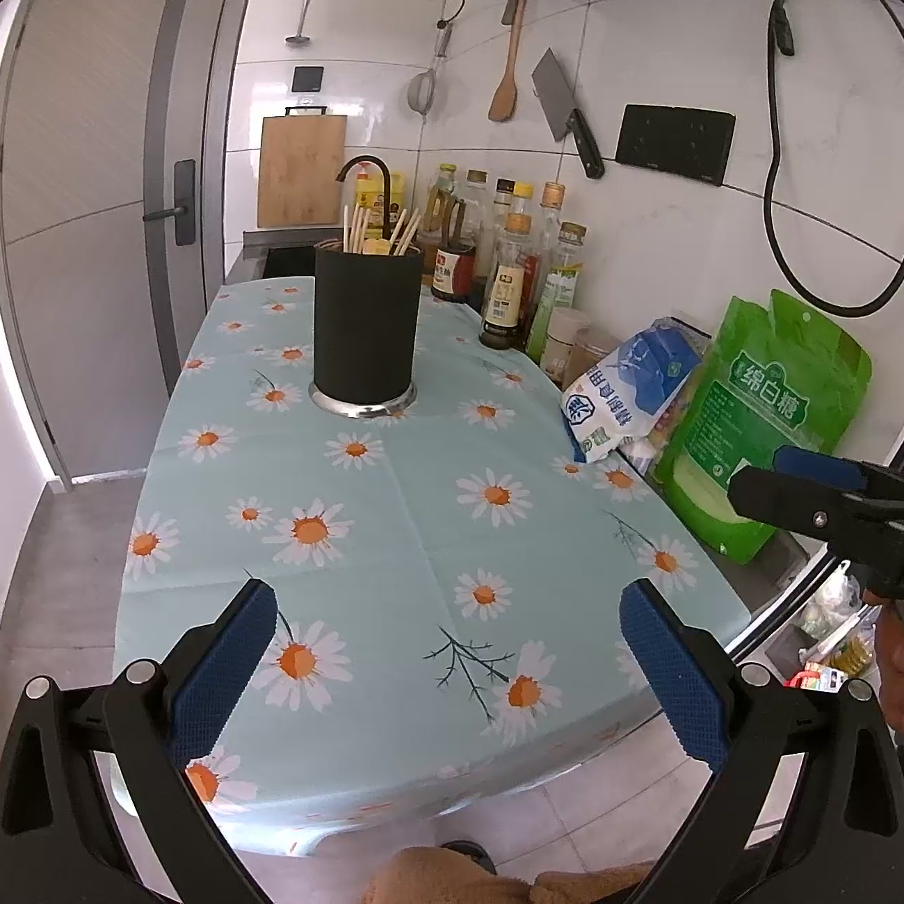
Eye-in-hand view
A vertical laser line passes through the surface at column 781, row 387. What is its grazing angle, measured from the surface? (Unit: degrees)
1

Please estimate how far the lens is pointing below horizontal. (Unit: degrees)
37

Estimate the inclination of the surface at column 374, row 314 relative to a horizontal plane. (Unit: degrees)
90

